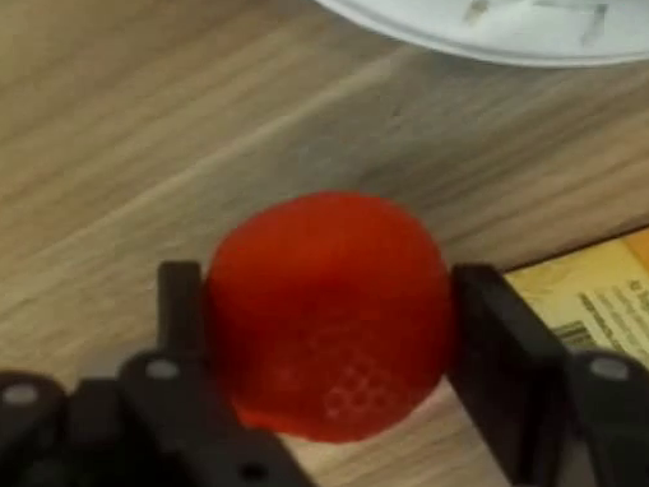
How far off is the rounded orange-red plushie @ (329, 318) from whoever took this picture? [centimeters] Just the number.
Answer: 15.4
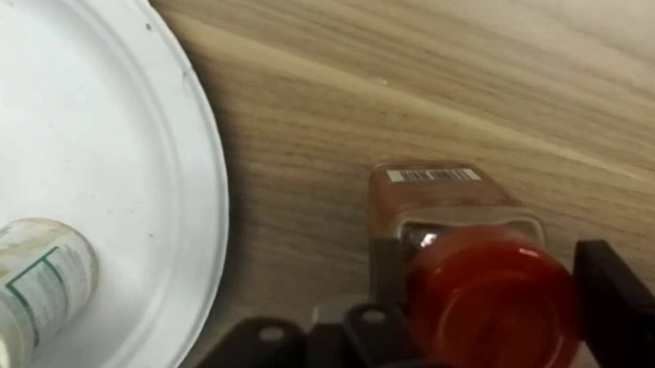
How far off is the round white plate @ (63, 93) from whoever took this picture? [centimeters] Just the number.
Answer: 25.2
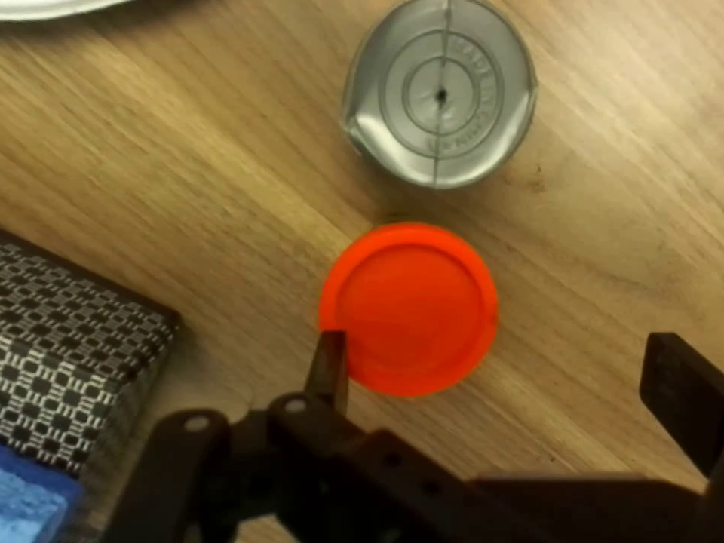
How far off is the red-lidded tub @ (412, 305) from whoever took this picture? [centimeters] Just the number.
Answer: 15.6
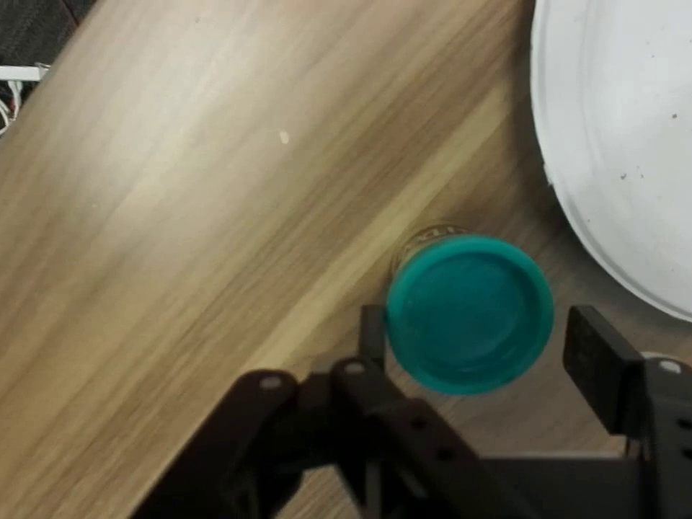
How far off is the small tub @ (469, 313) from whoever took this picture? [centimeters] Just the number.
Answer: 16.0
